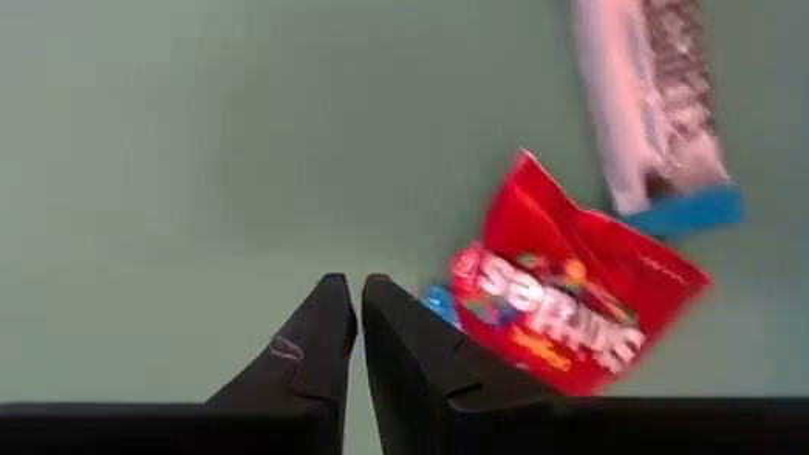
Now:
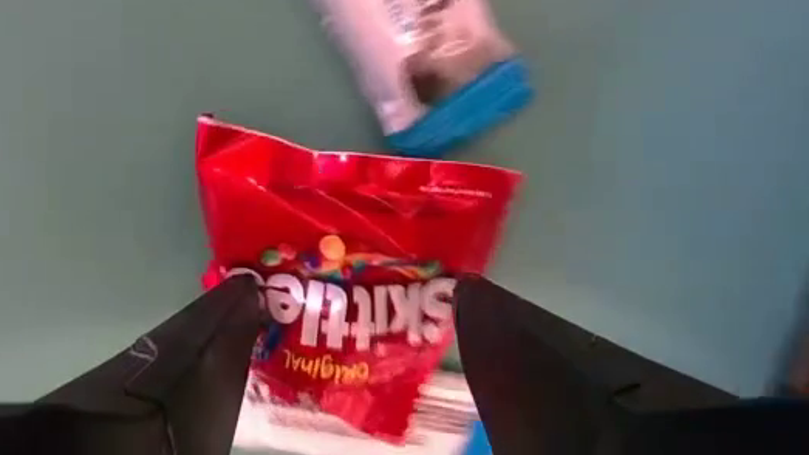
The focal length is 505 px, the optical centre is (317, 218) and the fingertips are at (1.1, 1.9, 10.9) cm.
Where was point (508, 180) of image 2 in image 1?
[699, 279]
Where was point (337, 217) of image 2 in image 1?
[581, 253]
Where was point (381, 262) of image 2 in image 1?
[602, 296]
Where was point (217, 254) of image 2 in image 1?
[484, 240]
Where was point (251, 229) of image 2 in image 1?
[521, 233]
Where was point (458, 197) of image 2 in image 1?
[664, 275]
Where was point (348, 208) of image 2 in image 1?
[589, 250]
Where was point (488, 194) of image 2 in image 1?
[684, 282]
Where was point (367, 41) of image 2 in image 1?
[622, 146]
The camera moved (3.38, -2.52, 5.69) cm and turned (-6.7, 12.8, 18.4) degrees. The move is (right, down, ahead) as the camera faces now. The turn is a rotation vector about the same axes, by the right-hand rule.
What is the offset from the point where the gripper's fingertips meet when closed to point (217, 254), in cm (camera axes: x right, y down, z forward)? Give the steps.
In image 1: (484, 240)
Lens distortion: small
Corrected for the turn = (484, 240) rotated by (6.7, -12.8, -18.4) degrees = (357, 148)
Shift in x = 357 - 217 = 140 px
Pixels from centre = 357 - 317 = 40 px
Depth = (focal length * move right - pixels from centre * move ahead) / shift = (505 * 3.38 - 40 * 5.69) / 140 = (1706.9 - 227.6) / 140 = 1479.3 / 140 = 10.6 cm
Right of the camera = (x - centre x) * depth / focal length = (217 - 317) * 10.6 / 505 = -2.1 cm
Down from the camera = (y - centre y) * depth / focal length = (254 - 218) * 10.6 / 505 = 0.8 cm
Offset = (right, down, depth) - fingertips = (-2.1, 0.8, 10.6) - (1.1, 1.9, 10.9) = (-3.2, -1.1, -0.3) cm
Would the fingertips close on that exact spot? maybe
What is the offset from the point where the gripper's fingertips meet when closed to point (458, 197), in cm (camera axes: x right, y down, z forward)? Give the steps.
In image 1: (664, 275)
Lens distortion: small
Corrected for the turn = (664, 275) rotated by (6.7, -12.8, -18.4) degrees = (512, 130)
Shift in y = 130 - 197 = -67 px
Pixels from centre = 130 - 218 = -88 px
Depth = (focal length * move down - pixels from centre * move ahead) / shift = (505 * (-2.52) - (-88) * 5.69) / (-67) = (-1272.6 - (-500.72)) / (-67) = -771.88 / (-67) = 11.5 cm
Right of the camera = (x - centre x) * depth / focal length = (458 - 317) * 11.5 / 505 = 3.2 cm
Down from the camera = (y - centre y) * depth / focal length = (197 - 218) * 11.5 / 505 = -0.5 cm
Offset = (right, down, depth) - fingertips = (3.2, -0.5, 11.5) - (1.1, 1.9, 10.9) = (2.1, -2.4, 0.6) cm
Would the fingertips close on that exact spot? no
